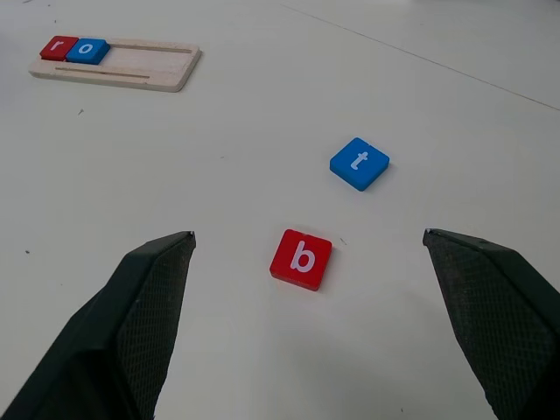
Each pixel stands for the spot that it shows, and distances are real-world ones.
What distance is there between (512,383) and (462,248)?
3.1 cm

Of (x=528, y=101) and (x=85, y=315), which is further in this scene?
(x=528, y=101)

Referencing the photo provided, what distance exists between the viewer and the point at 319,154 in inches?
10.50

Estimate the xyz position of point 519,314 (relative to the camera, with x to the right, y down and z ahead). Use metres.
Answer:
(0.046, 0.020, 0.064)

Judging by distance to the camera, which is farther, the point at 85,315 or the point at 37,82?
the point at 37,82

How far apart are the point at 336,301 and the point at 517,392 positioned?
14.8cm

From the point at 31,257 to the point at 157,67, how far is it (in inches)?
8.01

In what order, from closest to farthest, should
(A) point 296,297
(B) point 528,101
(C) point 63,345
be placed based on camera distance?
(C) point 63,345 < (A) point 296,297 < (B) point 528,101

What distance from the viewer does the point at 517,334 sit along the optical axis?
0.212 ft

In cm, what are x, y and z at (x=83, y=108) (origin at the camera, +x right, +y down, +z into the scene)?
(-17.8, -9.5, 31.7)

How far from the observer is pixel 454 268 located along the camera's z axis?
0.290ft

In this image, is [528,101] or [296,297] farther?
[528,101]

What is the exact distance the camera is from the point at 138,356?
63 millimetres

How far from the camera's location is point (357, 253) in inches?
8.87

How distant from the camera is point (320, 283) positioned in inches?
8.26

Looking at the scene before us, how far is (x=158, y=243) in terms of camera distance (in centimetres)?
8.7

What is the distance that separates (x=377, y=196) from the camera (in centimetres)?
24.5

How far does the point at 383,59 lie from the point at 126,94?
24.1 centimetres

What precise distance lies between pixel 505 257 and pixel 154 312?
0.076m

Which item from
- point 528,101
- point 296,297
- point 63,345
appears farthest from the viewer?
point 528,101

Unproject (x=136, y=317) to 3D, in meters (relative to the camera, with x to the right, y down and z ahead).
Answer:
(-0.026, 0.020, 0.063)

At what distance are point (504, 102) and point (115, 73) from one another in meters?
0.349

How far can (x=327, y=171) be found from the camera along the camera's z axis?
25.9 cm
